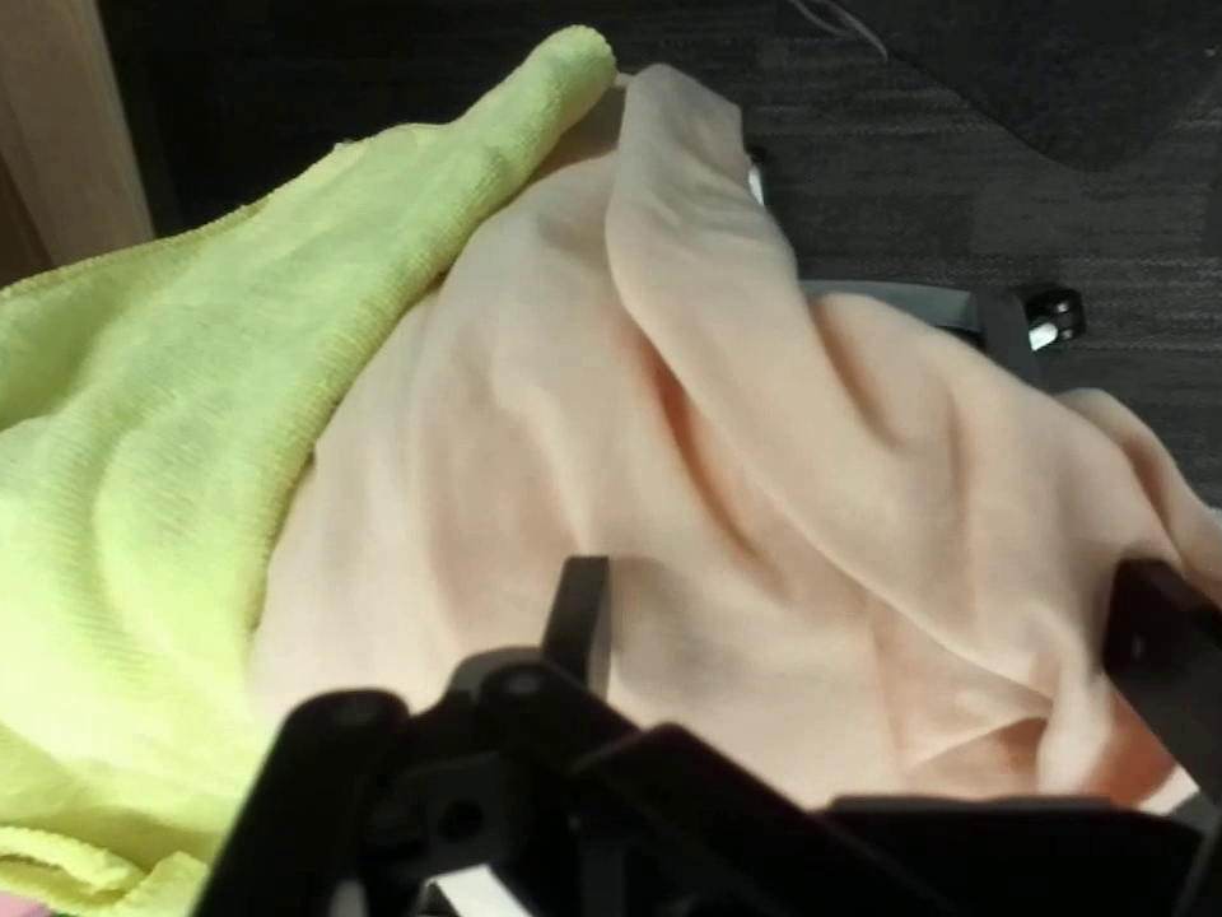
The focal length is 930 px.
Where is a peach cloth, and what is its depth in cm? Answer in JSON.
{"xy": [866, 513], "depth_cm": 15.7}
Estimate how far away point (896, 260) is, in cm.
132.5
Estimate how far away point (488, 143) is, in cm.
24.1
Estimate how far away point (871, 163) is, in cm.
128.5
